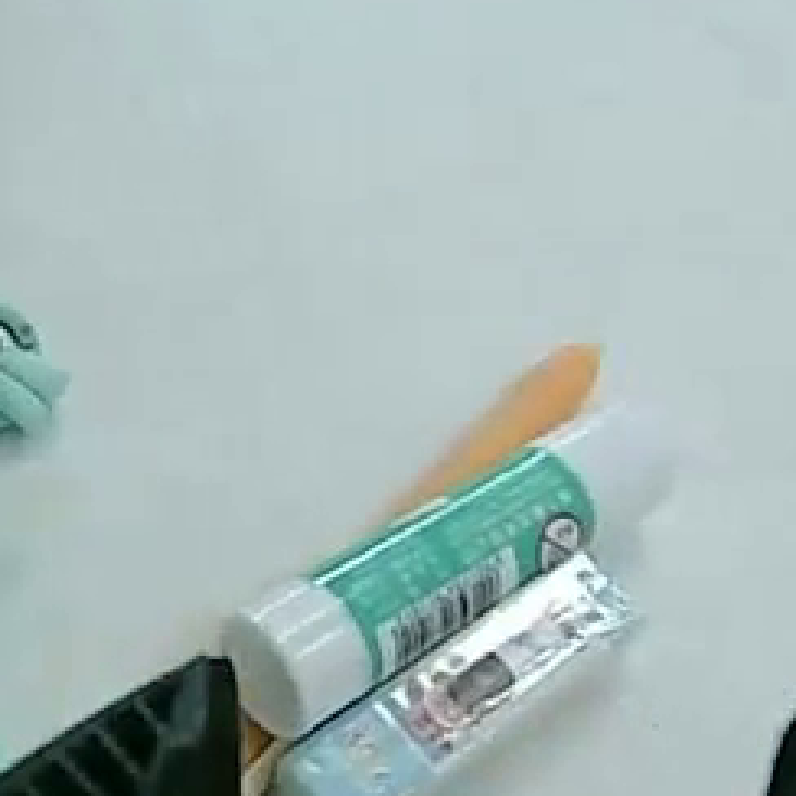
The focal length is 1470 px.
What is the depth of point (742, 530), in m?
0.25
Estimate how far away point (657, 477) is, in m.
0.25
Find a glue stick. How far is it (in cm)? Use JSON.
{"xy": [308, 647], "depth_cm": 20.1}
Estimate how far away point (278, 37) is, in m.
0.33
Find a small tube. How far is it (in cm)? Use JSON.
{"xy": [412, 735], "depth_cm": 20.3}
